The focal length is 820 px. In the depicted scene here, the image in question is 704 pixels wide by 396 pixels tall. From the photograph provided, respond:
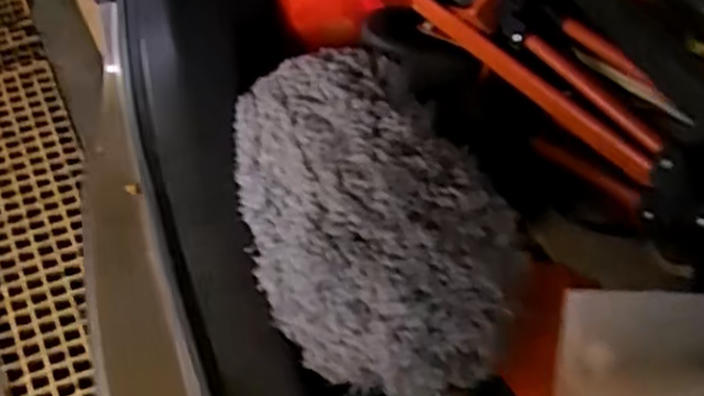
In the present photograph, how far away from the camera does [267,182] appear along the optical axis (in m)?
0.91

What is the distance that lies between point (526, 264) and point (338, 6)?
539 millimetres

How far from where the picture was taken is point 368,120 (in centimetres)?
89.5

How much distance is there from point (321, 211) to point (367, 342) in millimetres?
148

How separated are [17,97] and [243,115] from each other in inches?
47.94

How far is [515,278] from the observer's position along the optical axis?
0.74 m

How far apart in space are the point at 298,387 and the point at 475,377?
0.18 meters

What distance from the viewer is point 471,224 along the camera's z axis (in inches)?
30.38

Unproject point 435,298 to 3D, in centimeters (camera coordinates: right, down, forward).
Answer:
(7.3, 8.8, 71.3)

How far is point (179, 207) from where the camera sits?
0.91m

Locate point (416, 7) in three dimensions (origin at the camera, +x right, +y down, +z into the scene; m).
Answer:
(0.089, -0.261, 1.138)

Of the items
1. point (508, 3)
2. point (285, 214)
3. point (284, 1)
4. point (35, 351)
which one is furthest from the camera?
point (35, 351)

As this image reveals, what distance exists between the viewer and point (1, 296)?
168.1 centimetres

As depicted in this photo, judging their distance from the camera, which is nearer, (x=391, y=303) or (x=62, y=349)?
(x=391, y=303)

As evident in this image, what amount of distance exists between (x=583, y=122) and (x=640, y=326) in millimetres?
342

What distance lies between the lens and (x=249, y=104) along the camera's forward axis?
1.00 metres

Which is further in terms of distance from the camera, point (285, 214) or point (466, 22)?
point (466, 22)

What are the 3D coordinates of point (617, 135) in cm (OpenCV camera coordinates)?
(30.9, -7.2, 95.1)

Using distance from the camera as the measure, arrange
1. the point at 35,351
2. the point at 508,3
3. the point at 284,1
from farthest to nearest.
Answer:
1. the point at 35,351
2. the point at 284,1
3. the point at 508,3

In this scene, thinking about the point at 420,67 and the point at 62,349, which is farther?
the point at 62,349

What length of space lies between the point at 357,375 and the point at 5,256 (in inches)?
49.00

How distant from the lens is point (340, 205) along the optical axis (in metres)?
0.80

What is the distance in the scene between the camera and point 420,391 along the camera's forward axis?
2.364 ft
